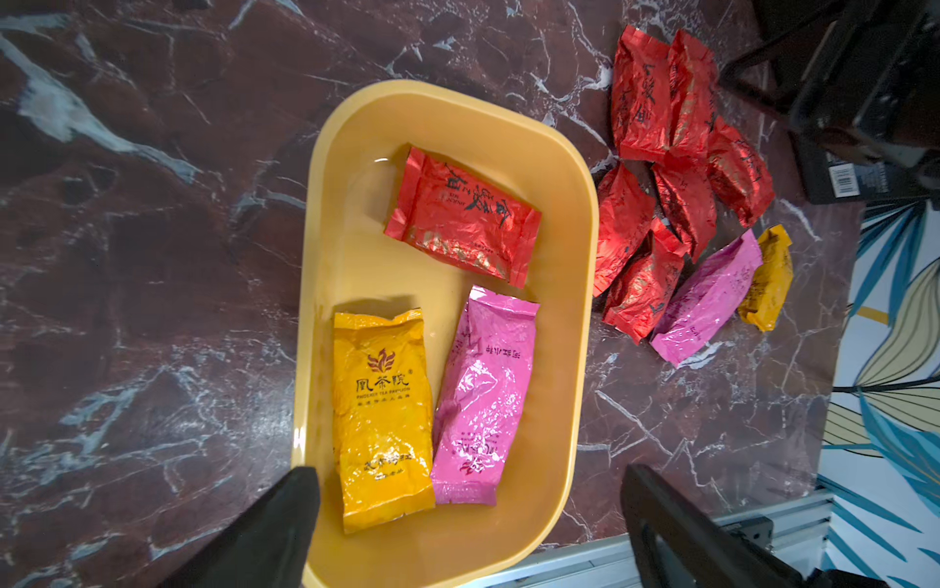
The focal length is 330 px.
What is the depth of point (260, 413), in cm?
19.5
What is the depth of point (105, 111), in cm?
15.8
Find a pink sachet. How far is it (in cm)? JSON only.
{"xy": [487, 372], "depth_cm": 21.5}
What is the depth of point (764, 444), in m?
0.45
